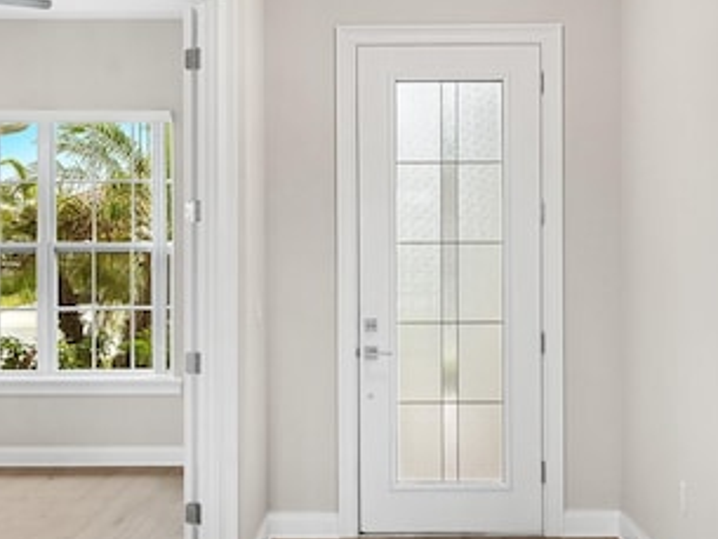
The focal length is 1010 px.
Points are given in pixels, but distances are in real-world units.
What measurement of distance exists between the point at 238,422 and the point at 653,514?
5.58 ft

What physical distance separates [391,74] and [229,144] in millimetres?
1120

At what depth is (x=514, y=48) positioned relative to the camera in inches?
180

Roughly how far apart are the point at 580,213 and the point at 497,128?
0.54m

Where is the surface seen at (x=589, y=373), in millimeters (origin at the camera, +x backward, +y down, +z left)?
(-4576, 473, -1053)

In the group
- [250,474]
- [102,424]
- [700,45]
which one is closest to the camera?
[700,45]

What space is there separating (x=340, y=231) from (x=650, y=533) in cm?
184

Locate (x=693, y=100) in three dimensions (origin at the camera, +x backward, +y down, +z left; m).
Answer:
(-3.47, -0.58, -1.16)

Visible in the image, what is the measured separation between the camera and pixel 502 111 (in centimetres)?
458

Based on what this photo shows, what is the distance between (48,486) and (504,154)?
3.22m

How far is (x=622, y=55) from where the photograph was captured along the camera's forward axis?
452 centimetres

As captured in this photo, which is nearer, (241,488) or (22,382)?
(241,488)

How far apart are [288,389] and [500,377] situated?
97 centimetres

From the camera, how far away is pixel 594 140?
4.57 metres

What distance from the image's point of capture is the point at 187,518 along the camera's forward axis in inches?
150

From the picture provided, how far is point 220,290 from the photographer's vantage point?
3.74 metres

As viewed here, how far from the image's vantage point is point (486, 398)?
4.60 m

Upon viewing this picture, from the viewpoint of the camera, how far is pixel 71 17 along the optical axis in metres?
6.22

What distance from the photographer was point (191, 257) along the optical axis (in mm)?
3827

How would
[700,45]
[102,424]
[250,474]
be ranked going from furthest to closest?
1. [102,424]
2. [250,474]
3. [700,45]

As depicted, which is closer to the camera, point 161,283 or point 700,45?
point 700,45

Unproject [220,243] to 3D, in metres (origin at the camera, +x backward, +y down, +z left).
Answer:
(-3.72, -0.09, 0.51)
